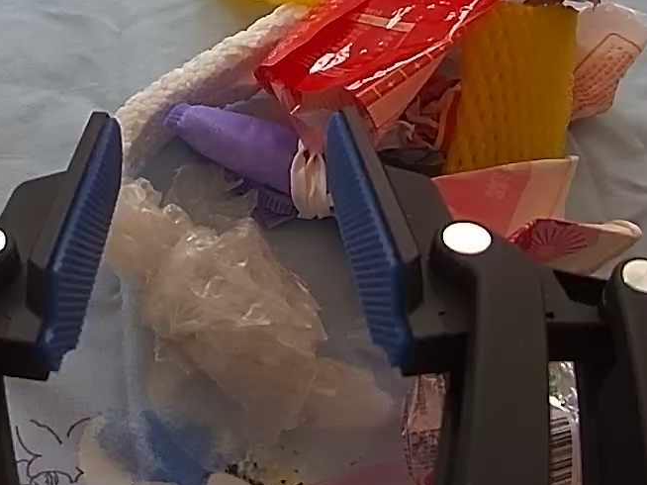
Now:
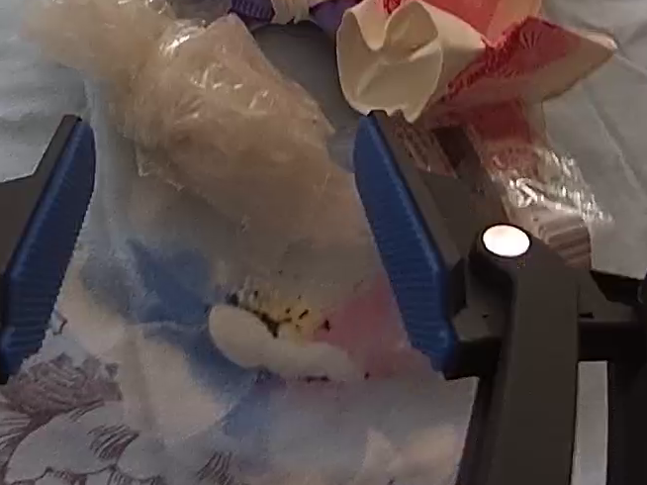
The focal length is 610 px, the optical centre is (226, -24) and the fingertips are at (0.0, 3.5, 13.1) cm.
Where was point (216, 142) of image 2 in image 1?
[213, 344]
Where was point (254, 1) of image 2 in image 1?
[278, 199]
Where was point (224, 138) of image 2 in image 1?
[219, 341]
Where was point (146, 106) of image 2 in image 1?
[157, 307]
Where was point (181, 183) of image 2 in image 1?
[190, 369]
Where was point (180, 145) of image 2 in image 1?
[187, 340]
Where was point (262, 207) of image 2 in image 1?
[256, 398]
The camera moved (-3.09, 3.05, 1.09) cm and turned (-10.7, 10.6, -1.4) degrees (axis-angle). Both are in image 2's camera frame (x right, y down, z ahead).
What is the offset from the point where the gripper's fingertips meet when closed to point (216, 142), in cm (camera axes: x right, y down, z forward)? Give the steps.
Match in image 1: (213, 344)
Lens distortion: noticeable, but triangulation still works here
With the camera's turn undone = (213, 344) rotated by (10.7, -10.6, 1.4) degrees = (97, 207)
Parallax in x = 97 - 216 = -119 px
Pixels from centre = 97 - 226 = -129 px
Depth = (focal length * move right - pixels from centre * move ahead) / parallax = (610 * (-3.09) - (-129) * 1.09) / (-119) = (-1884.9 - (-140.61)) / (-119) = -1744.29 / (-119) = 14.7 cm
Right of the camera = (x - centre x) * depth / focal length = (216 - 226) * 14.7 / 610 = -0.2 cm
Down from the camera = (y - centre y) * depth / focal length = (142 - (-24)) * 14.7 / 610 = 4.0 cm
From the fingertips = (right, down, depth) - fingertips = (-0.2, 4.0, 14.7) - (0.0, 3.5, 13.1) = (-0.2, 0.5, 1.6) cm
Between the fingers? maybe
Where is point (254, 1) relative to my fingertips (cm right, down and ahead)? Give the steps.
Match in image 1: (278, 199)
Lens distortion: small
With the camera's turn undone = (278, 199) rotated by (10.7, -10.6, 1.4) degrees = (161, 77)
Parallax in x = 161 - 254 = -93 px
Pixels from centre = 161 - 226 = -65 px
Depth = (focal length * move right - pixels from centre * move ahead) / parallax = (610 * (-3.09) - (-65) * 1.09) / (-93) = (-1884.9 - (-70.85)) / (-93) = -1814.05 / (-93) = 19.5 cm
Right of the camera = (x - centre x) * depth / focal length = (254 - 226) * 19.5 / 610 = 0.9 cm
Down from the camera = (y - centre y) * depth / focal length = (1 - (-24)) * 19.5 / 610 = 0.8 cm
From the fingertips = (right, down, depth) - fingertips = (0.9, 0.8, 19.5) - (0.0, 3.5, 13.1) = (0.9, -2.7, 6.4) cm
Between the fingers? no
